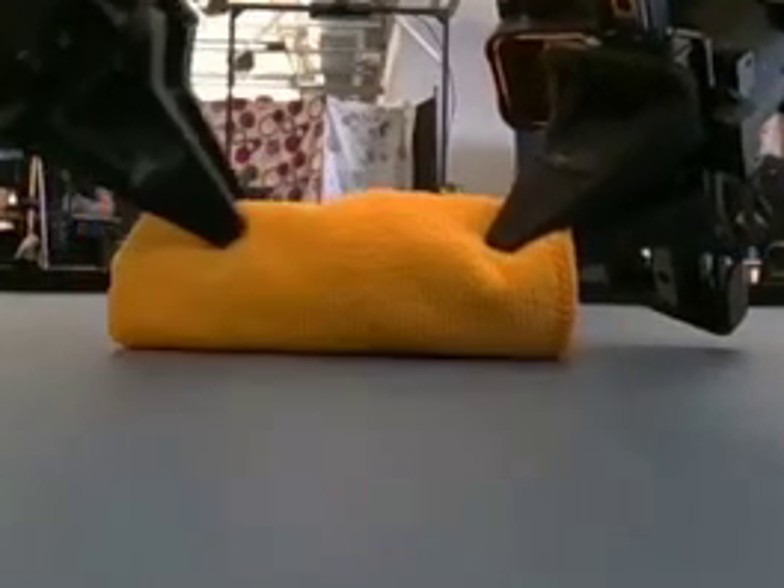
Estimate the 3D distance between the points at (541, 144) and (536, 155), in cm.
0.5
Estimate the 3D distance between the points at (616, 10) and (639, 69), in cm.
2.5
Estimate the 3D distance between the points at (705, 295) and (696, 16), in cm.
11.5
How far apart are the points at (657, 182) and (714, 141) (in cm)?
2.4
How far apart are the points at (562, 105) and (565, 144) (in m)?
0.017
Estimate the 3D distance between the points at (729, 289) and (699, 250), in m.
0.030
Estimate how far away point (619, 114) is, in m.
0.307
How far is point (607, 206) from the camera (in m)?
0.331
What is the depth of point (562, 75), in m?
0.330
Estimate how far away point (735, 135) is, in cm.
33.3
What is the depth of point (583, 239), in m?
0.316
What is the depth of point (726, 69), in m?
0.320
